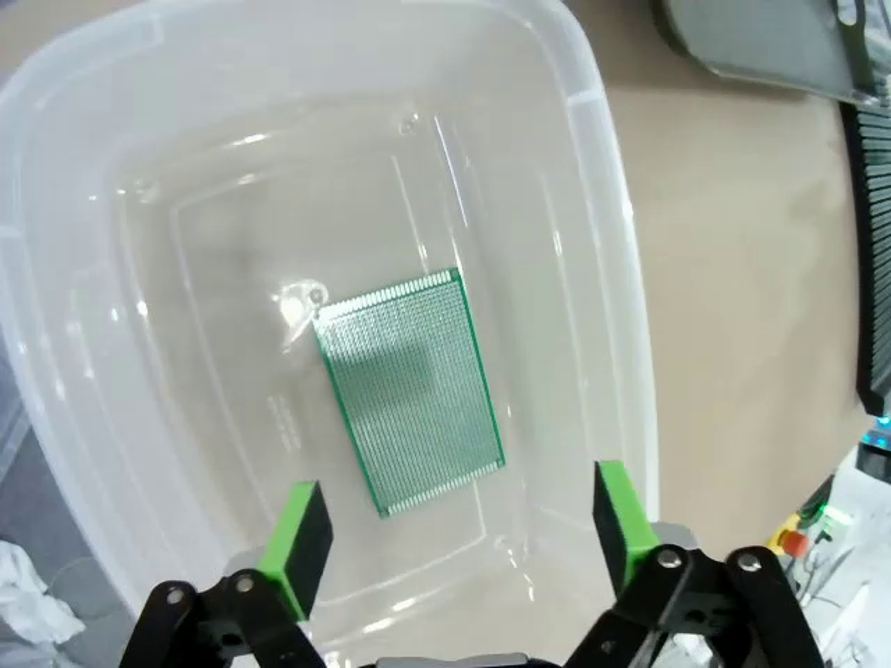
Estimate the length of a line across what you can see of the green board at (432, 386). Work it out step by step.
Physical span ≈ 8.2 cm
Opposite edges: (343, 416), (483, 370)
Span in pixels = √((483 − 343)² + (416 − 370)²) = 147 px
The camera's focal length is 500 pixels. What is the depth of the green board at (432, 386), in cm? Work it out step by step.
Distance = focal length × physical span / span in pixels = 500 × 8.2 / 147 = 27.9 cm
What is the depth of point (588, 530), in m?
0.255
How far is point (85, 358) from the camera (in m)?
0.200
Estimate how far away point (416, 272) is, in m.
0.260
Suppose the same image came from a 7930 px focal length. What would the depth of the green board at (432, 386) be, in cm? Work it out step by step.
Distance = focal length × physical span / span in pixels = 7930 × 8.2 / 147 = 442.4 cm
